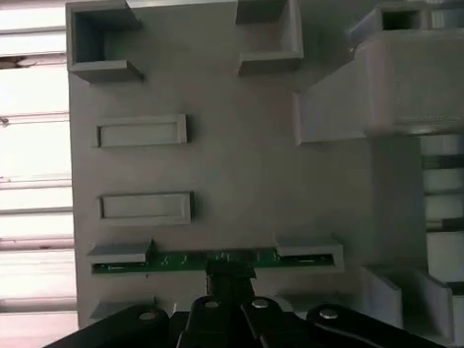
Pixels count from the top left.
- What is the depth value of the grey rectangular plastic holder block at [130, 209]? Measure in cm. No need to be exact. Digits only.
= 23
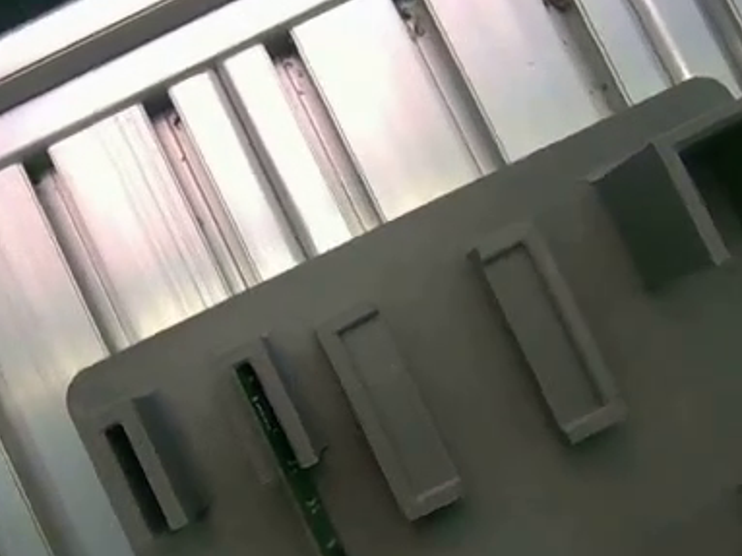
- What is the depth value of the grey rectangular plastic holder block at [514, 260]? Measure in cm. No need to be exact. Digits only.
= 20
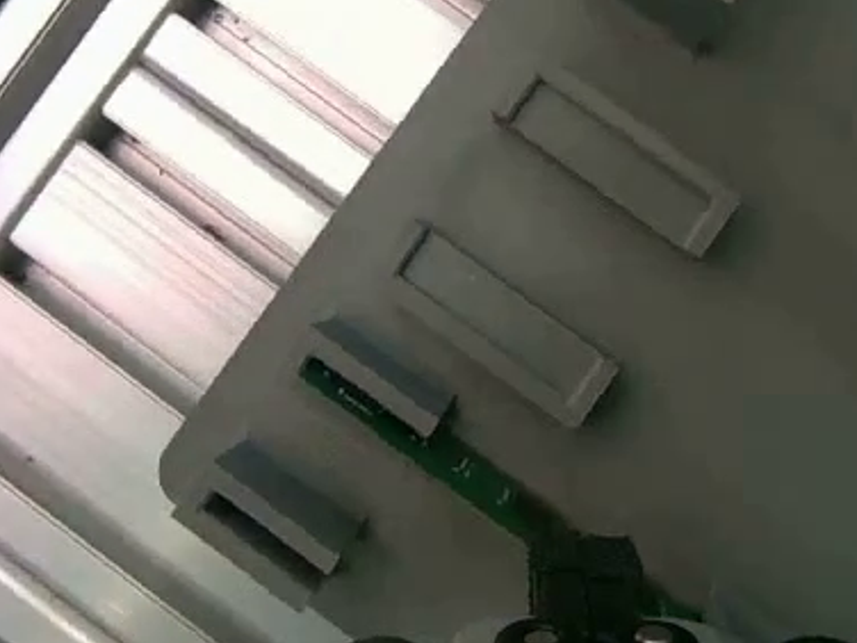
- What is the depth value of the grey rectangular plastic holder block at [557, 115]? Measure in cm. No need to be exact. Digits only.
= 21
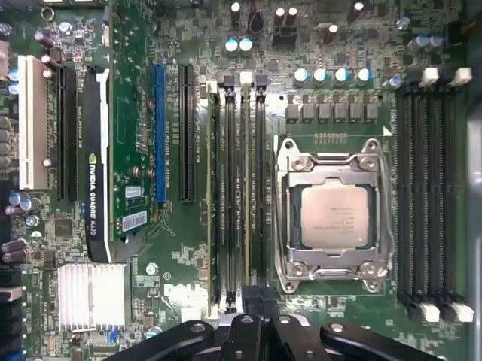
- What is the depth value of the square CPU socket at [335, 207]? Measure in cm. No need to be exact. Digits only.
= 19
